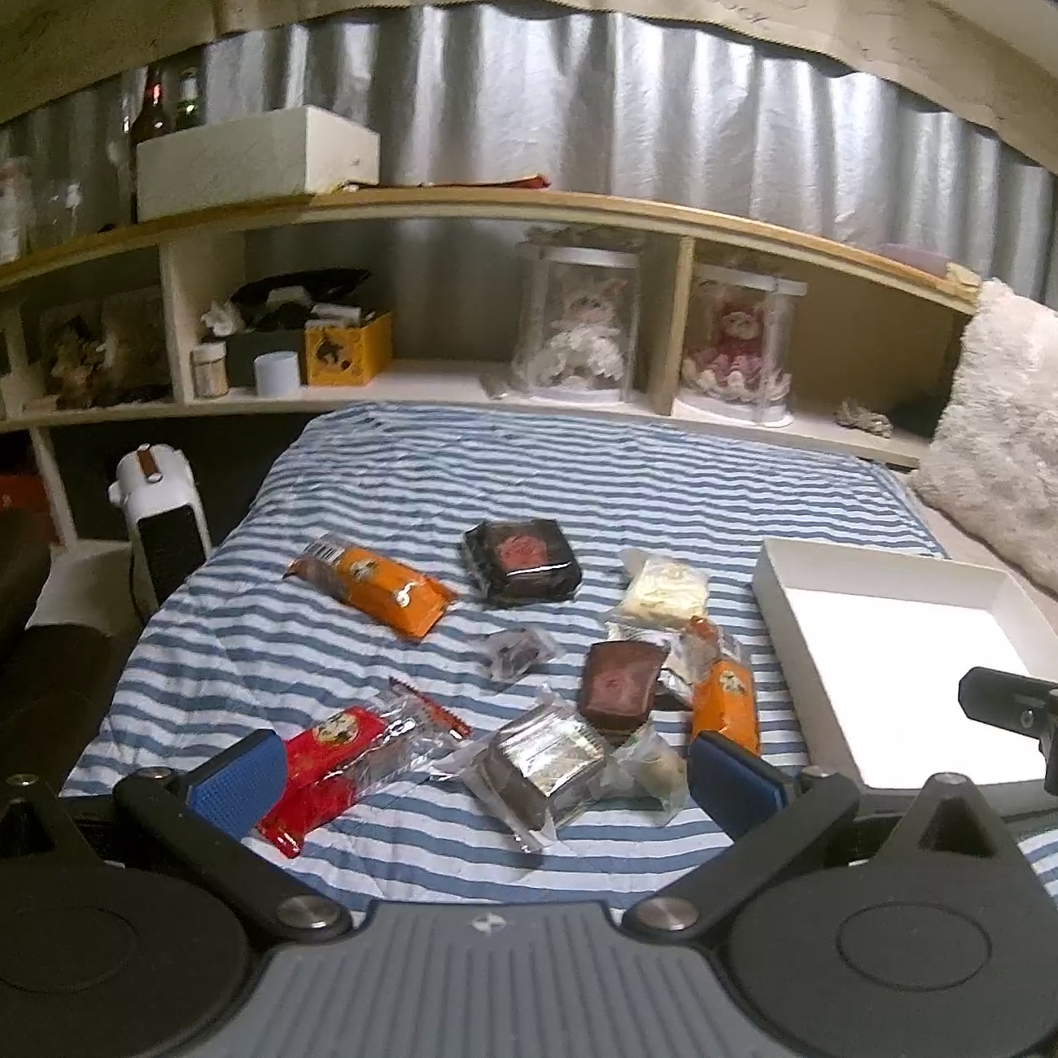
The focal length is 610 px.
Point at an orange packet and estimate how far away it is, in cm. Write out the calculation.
Location: (377, 585)
Endpoints: (357, 609), (384, 557)
Apparent size = √((384 - 357)² + (609 - 557)²) = 59 px
Physical size ≈ 4.3 cm
Distance = focal length · physical size / apparent size = 610 · 4.3 / 59 = 44.5 cm
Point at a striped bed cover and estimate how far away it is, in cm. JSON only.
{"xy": [246, 648], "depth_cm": 38.6}
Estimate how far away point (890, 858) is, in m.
0.063
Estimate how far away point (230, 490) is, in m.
0.897
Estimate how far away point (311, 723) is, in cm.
35.0
